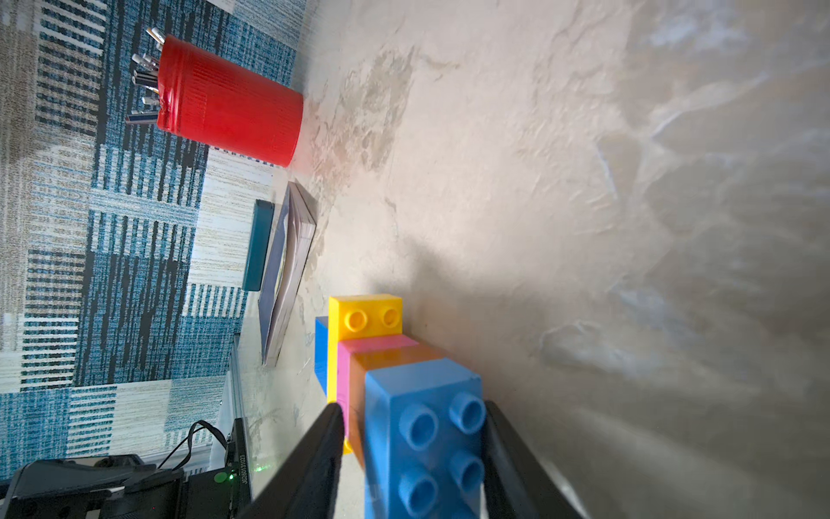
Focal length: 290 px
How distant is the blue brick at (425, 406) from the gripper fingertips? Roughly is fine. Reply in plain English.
Straight-line range from the fingertips to the blue brick at (425, 406): 1 in.
